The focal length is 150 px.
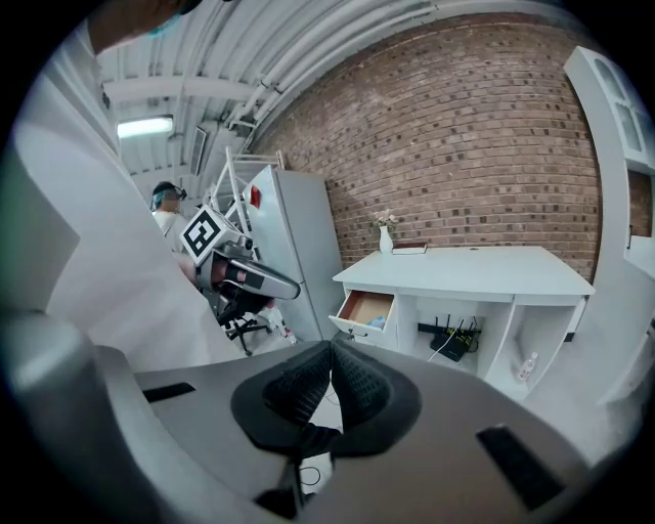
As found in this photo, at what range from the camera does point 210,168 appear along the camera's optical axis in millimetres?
2294

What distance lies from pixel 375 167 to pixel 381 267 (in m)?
0.852

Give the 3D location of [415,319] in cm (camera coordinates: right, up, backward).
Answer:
(75.1, -49.3, -113.8)

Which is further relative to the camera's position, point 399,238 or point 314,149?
point 314,149

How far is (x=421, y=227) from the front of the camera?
1.089 metres

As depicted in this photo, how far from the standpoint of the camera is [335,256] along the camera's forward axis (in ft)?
5.080

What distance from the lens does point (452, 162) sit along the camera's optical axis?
788mm

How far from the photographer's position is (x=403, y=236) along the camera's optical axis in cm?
120.4

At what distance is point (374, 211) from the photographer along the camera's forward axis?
129.6 centimetres

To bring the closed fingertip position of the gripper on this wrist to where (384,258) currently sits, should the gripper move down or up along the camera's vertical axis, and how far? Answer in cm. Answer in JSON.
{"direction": "up", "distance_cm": 7.1}

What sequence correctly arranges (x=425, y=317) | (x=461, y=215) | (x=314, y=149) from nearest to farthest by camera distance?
(x=461, y=215) → (x=425, y=317) → (x=314, y=149)

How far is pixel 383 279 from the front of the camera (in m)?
0.815

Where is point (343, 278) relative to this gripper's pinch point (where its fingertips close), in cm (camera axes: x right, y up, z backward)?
(12.2, -6.1, -84.9)

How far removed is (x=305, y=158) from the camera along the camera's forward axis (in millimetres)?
1562

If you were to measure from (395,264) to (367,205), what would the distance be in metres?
0.636

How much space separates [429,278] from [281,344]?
1606 millimetres

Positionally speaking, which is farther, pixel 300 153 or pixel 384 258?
pixel 300 153

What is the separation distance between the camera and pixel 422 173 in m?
0.951

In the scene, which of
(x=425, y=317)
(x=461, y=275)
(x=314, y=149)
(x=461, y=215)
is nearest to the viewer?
(x=461, y=275)

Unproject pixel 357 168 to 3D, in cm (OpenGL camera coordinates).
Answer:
(29.4, 82.9, -125.1)

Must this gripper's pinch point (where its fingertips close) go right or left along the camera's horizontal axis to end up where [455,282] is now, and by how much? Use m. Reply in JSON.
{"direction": "right", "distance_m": 0.608}

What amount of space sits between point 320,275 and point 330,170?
3.457 feet

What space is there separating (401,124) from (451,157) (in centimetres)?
45.7

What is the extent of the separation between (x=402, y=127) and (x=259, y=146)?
210.1cm

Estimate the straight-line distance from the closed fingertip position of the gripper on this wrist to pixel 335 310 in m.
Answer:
1.514

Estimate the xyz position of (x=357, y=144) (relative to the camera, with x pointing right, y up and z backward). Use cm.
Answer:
(29.1, 103.0, -117.0)
